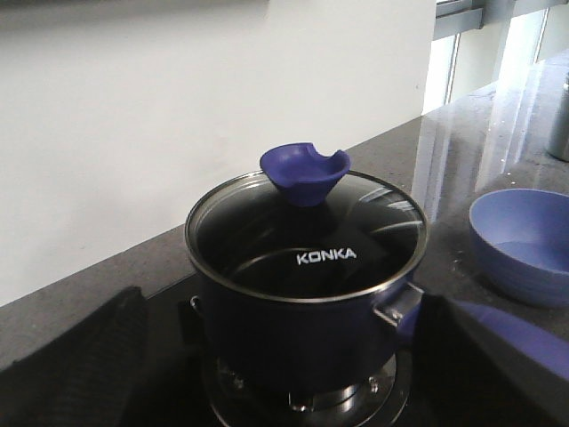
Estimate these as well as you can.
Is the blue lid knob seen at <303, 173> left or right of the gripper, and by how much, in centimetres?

1.5 cm to the right.

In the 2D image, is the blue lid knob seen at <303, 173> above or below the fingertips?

Above.

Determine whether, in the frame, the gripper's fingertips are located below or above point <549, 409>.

Above.

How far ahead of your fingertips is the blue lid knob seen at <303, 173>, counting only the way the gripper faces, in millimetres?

Around 179 mm.

